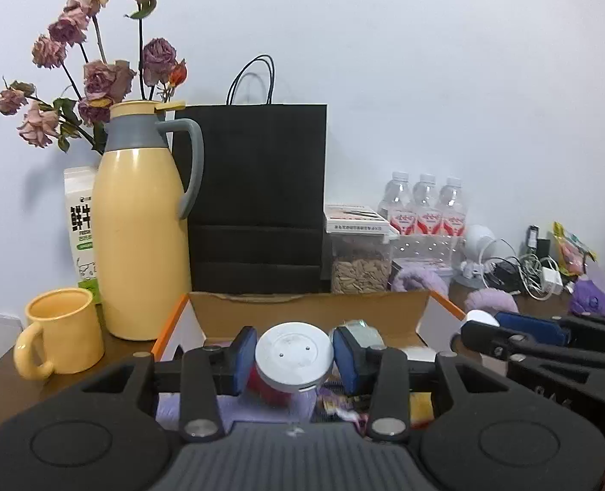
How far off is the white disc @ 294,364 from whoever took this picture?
0.129 meters
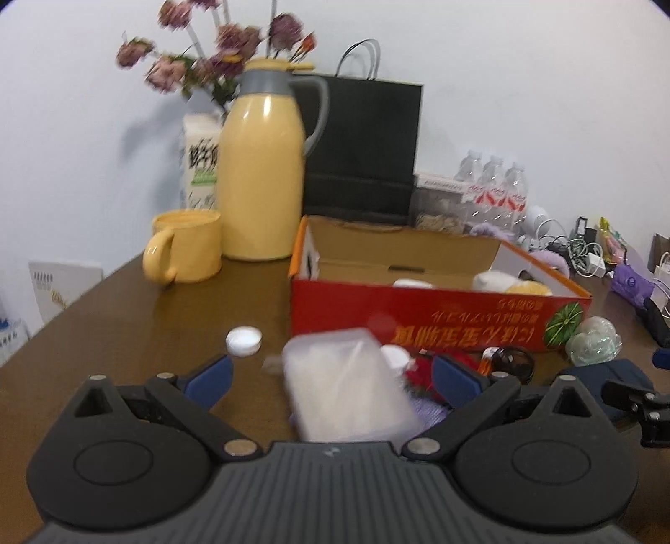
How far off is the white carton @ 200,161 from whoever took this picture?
0.495 meters
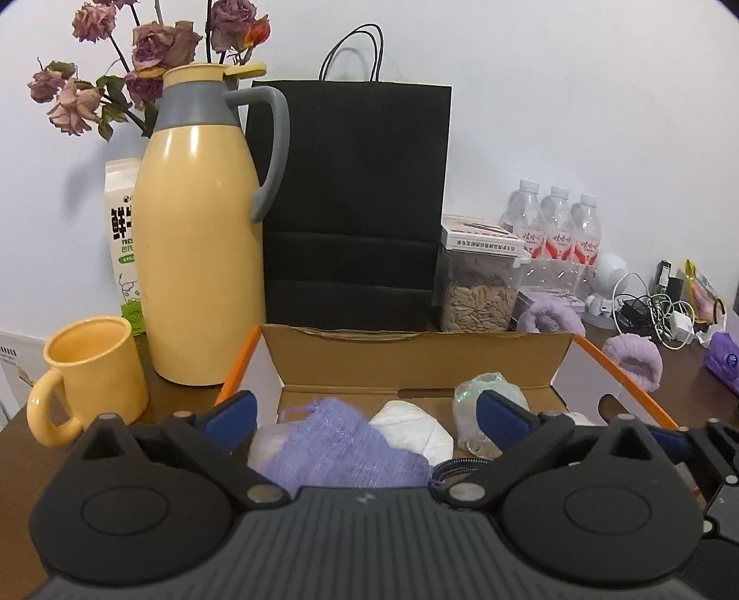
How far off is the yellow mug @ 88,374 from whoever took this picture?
0.208 meters
